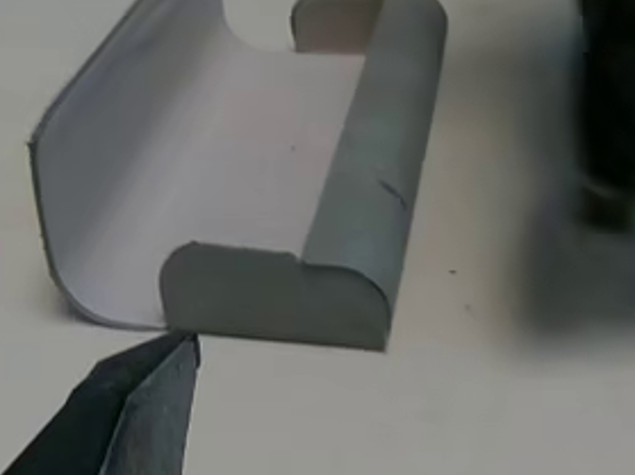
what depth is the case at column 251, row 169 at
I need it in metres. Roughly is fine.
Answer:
About 0.28 m
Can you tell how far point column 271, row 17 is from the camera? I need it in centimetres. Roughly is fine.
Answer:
About 36 cm
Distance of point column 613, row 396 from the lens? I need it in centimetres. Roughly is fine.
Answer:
About 19 cm
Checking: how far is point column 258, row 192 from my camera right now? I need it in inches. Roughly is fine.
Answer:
About 10 in
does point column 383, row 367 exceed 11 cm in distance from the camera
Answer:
Yes
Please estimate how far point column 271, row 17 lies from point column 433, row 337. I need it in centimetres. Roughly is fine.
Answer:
About 19 cm
